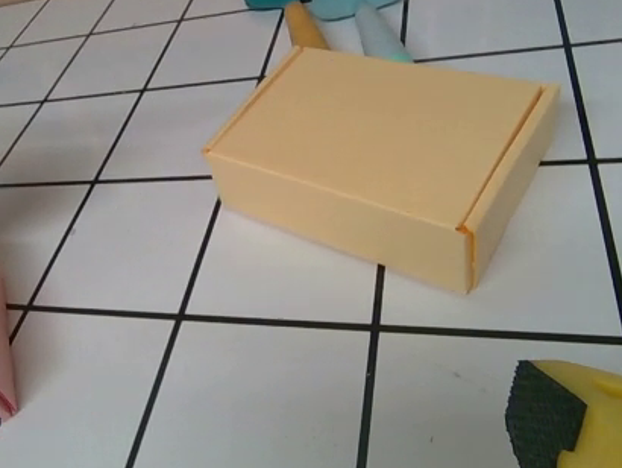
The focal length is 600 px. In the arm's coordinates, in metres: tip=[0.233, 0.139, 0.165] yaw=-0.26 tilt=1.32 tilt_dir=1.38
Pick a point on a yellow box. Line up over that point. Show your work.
Yellow box: at (396, 164)
Going straight down, the gripper lands: below the picture
Gap right in the picture ≈ 0.041 m
Gap up in the picture ≈ 0.165 m
Picture right, in the arm's axes = (cos(yaw), sin(yaw)) = (cos(-0.26), sin(-0.26)) = (0.966, -0.257)
Picture up, in the arm's axes = (-sin(yaw), cos(yaw)) = (0.257, 0.966)
Move = gap right · picture right + gap up · picture up = 0.041 · (0.966, -0.257) + 0.165 · (0.257, 0.966) = (0.082, 0.149) m
Goal = tip + move = (0.233, 0.139) + (0.082, 0.149) = (0.315, 0.288) m
Length of the move = √(0.082² + 0.149²) = 0.170 m
Lined up before the move (within 0.02 m)? 0.170 ≥ 0.02, so no
